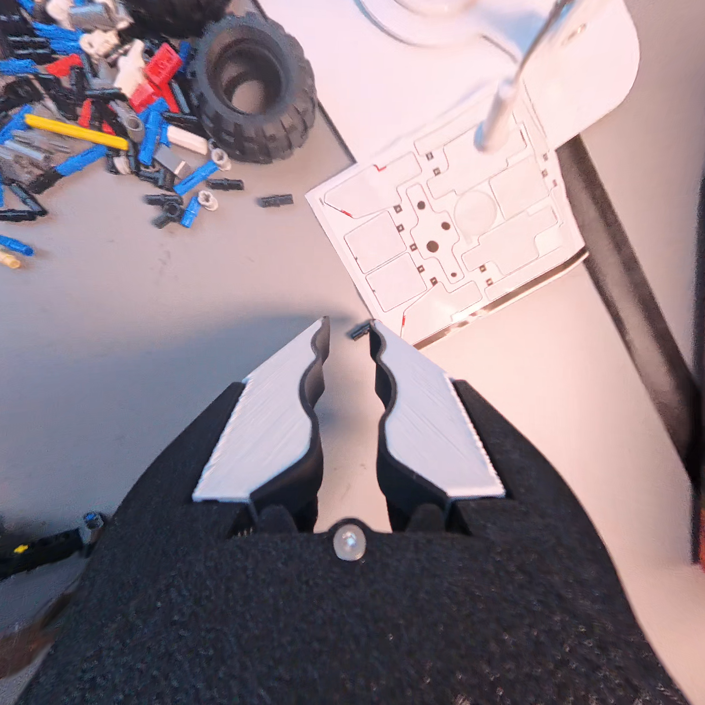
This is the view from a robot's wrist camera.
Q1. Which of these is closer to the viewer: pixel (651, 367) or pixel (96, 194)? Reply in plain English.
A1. Pixel (96, 194) is closer to the camera.

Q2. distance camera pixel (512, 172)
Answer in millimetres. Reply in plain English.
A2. Maybe 160 millimetres.

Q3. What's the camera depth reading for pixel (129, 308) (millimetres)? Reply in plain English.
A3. The depth is 155 millimetres.

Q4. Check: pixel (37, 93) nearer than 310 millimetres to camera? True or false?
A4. True

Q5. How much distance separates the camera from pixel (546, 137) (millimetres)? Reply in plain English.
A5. Around 162 millimetres.

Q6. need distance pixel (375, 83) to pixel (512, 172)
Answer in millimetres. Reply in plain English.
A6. Best guess: 86 millimetres.

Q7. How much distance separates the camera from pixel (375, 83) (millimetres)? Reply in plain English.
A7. The camera is 152 millimetres from pixel (375, 83).

